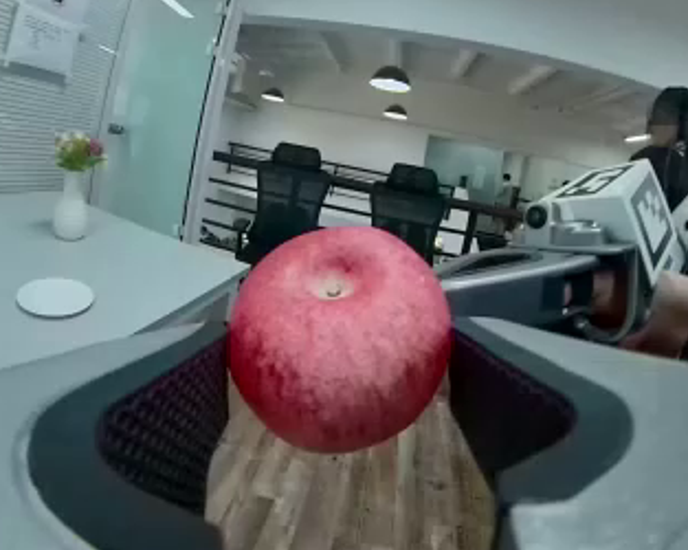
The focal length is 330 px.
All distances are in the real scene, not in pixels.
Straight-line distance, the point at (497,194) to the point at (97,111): 496 cm.
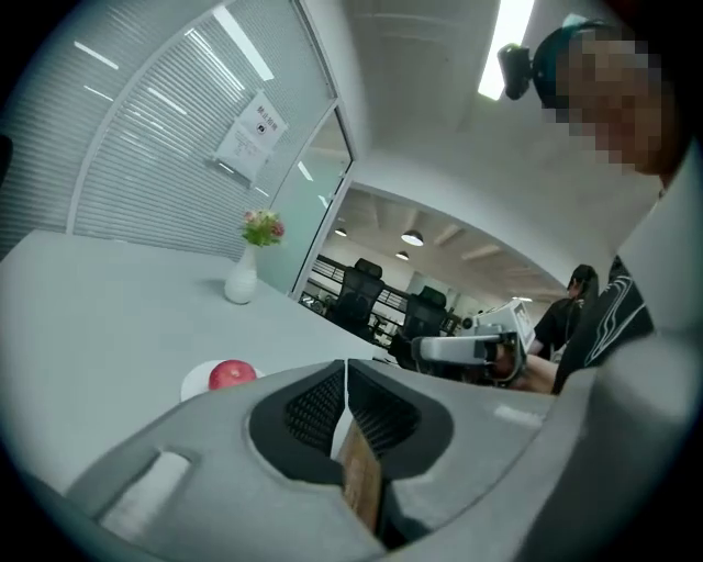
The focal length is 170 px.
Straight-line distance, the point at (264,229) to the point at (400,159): 238 cm.
